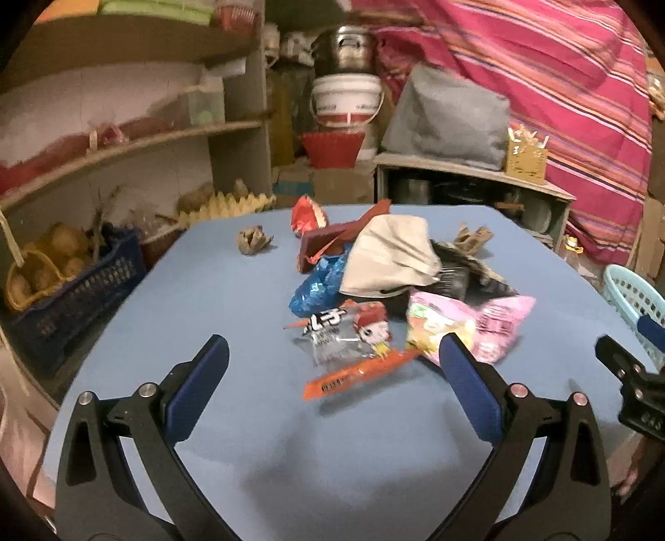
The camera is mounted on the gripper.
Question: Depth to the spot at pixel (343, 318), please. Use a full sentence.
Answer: The distance from the camera to the spot at pixel (343, 318) is 17.2 cm.

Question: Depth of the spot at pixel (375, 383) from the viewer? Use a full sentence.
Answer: In camera coordinates, the spot at pixel (375, 383) has a depth of 18.8 cm.

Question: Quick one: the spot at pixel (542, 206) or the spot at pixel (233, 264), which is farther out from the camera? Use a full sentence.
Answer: Measured from the camera, the farther of the spot at pixel (233, 264) and the spot at pixel (542, 206) is the spot at pixel (542, 206).

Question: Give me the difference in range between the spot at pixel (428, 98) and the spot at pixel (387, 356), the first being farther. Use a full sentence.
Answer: Subtracting the depth of the spot at pixel (387, 356) from that of the spot at pixel (428, 98) gives 56.7 cm.

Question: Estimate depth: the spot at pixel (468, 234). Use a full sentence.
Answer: The camera is separated from the spot at pixel (468, 234) by 33.7 cm.

